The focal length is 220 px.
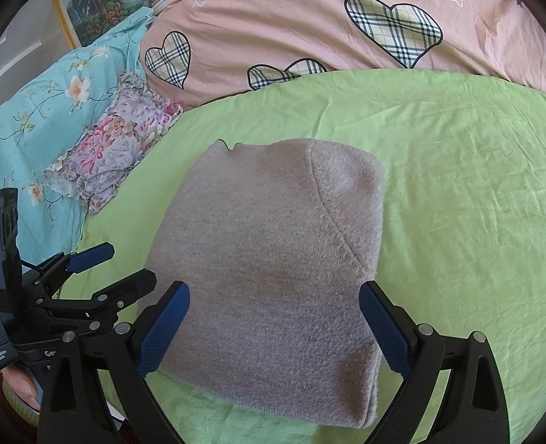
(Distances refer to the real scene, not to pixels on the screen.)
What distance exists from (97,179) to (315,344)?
0.652 m

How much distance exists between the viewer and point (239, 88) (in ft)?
1.644

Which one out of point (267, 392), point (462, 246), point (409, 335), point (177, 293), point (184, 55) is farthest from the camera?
point (184, 55)

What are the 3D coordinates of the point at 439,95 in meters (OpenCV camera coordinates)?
(0.304, -0.231, 0.266)

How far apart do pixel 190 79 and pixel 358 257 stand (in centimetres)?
62.7

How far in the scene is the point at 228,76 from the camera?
47.7 cm

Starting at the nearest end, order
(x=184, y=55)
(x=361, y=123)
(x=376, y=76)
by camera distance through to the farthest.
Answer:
1. (x=361, y=123)
2. (x=376, y=76)
3. (x=184, y=55)

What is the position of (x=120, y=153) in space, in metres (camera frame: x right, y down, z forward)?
(-0.436, -0.196, 0.500)

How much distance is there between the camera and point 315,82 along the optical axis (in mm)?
400

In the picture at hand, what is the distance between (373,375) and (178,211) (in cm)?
22.6

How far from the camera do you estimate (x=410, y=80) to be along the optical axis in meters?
0.306

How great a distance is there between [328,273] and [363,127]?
261 millimetres

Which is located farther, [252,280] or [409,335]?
[252,280]

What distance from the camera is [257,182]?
0.226m

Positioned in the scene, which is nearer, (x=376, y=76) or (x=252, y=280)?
(x=252, y=280)

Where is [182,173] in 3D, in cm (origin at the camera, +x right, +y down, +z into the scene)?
(-17.5, -9.4, 39.7)

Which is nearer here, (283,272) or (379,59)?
(283,272)

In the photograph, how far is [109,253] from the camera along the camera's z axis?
0.192 meters

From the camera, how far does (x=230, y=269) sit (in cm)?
17.1

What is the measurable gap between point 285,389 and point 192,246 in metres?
0.142

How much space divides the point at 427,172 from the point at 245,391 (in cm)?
29.5

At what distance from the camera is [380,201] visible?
0.176 metres

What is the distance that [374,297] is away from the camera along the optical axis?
89 millimetres
